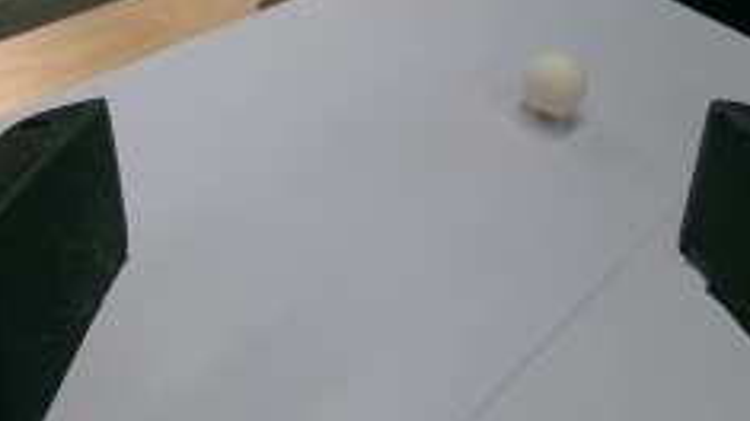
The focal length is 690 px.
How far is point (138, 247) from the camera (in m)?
0.333
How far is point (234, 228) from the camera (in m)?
0.349
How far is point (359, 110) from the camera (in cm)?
43.0
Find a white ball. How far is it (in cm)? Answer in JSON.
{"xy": [556, 78], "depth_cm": 42.2}
